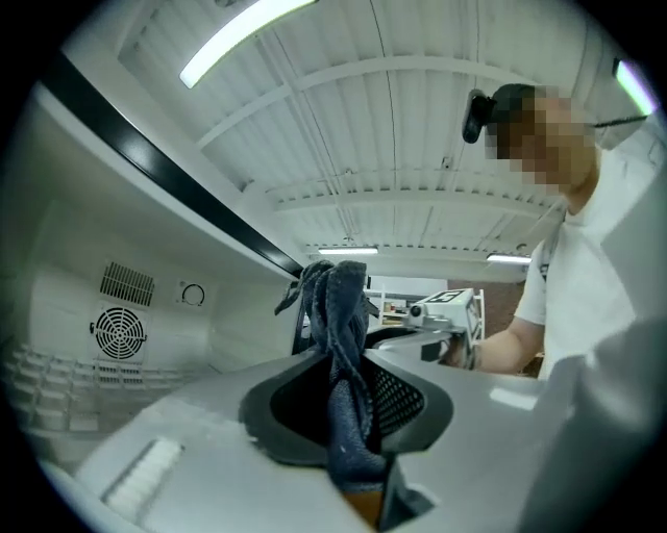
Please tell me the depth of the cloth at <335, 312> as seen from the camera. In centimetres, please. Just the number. 9.4
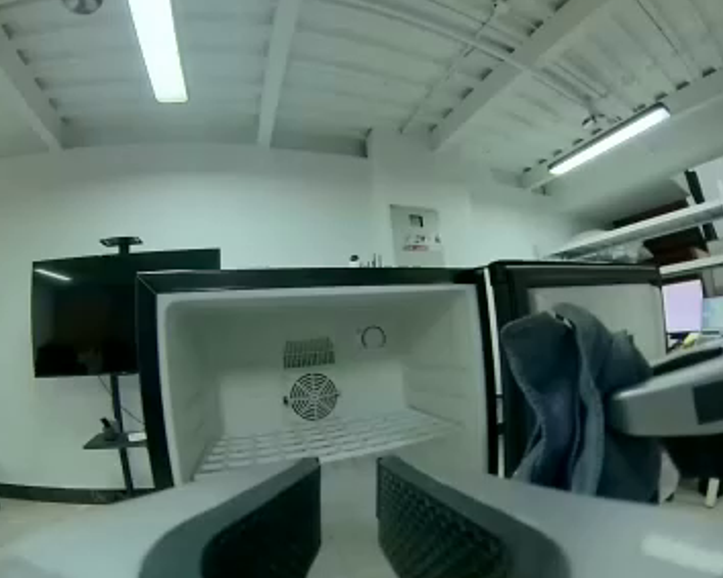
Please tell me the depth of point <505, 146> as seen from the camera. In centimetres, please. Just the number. 284.0
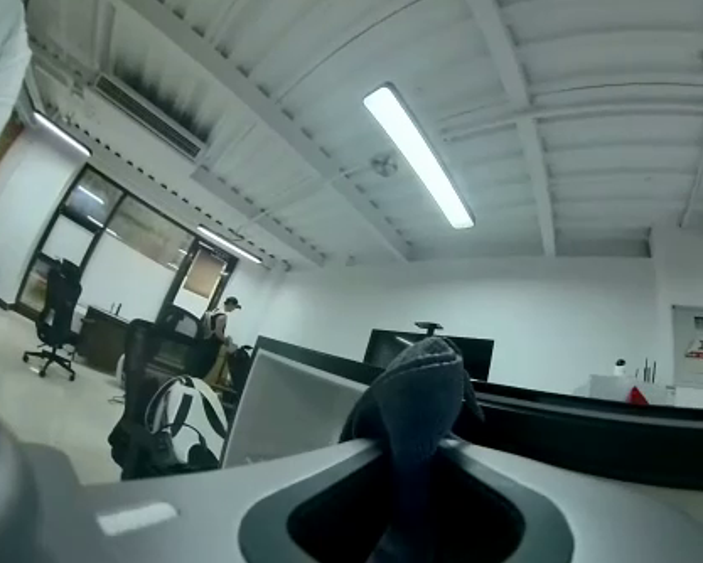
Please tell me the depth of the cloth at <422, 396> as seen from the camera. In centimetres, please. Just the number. 8.4
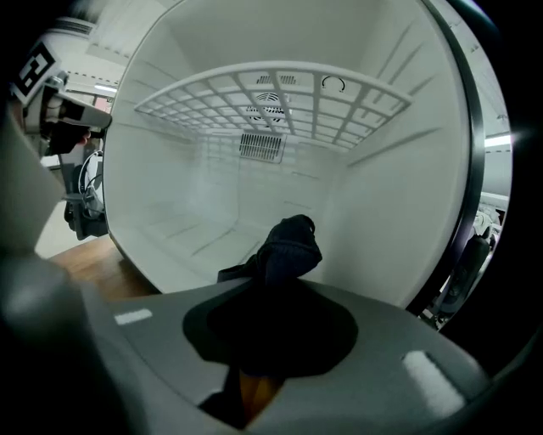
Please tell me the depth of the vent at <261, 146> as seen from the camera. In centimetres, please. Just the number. 24.6
